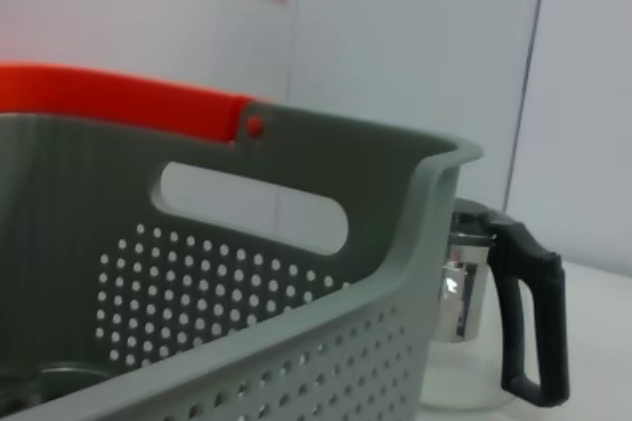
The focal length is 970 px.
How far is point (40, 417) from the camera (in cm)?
19.9
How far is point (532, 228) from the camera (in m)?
0.98
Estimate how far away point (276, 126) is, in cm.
43.5
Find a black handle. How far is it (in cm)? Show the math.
Position in the image: (517, 257)
Edges: (521, 223), (541, 406)
Apparent span = sqrt((541 - 521)^2 + (406 - 223)^2) = 184 px
Physical span: about 10.7 cm
Distance from the camera = focal length * physical span / apparent span = 970 * 10.7 / 184 = 56.4 cm
